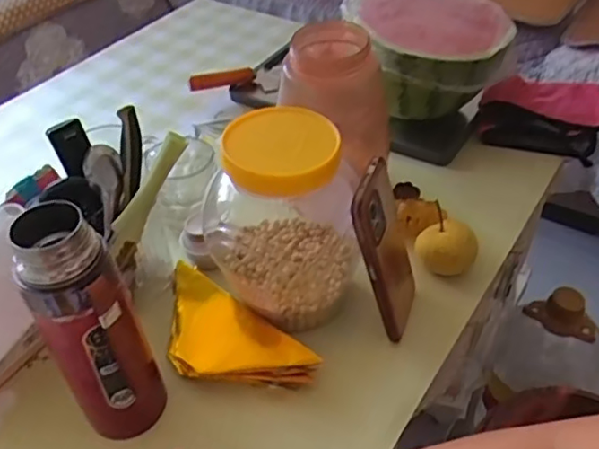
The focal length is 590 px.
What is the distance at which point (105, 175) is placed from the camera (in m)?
0.58

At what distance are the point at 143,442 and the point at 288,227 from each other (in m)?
0.24

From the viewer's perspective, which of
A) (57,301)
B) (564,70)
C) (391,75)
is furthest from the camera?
(564,70)

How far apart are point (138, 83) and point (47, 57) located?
607 millimetres

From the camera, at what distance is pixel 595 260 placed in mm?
1255

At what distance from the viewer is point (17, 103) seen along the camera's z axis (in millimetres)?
905

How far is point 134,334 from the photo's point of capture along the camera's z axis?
43.7 cm

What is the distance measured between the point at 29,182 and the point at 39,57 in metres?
0.88

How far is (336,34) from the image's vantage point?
58.4cm

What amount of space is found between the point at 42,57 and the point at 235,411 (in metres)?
1.15

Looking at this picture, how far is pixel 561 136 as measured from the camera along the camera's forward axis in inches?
29.78

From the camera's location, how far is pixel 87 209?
54.5cm

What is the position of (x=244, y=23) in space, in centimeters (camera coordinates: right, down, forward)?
(-10.1, -36.7, 108.7)

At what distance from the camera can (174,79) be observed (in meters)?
0.90

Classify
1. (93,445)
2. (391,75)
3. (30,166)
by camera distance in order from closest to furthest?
1. (93,445)
2. (391,75)
3. (30,166)

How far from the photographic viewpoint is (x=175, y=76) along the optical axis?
91.0cm

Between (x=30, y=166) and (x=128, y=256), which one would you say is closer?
(x=128, y=256)

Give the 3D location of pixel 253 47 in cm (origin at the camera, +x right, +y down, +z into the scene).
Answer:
(-8.3, -31.7, 106.2)

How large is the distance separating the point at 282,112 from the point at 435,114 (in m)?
0.31

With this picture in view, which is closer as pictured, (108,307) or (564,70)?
(108,307)

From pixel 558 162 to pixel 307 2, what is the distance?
824 millimetres

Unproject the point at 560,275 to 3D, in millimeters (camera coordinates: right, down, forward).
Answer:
(545, 106, 1239)

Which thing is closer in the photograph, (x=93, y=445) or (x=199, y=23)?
(x=93, y=445)
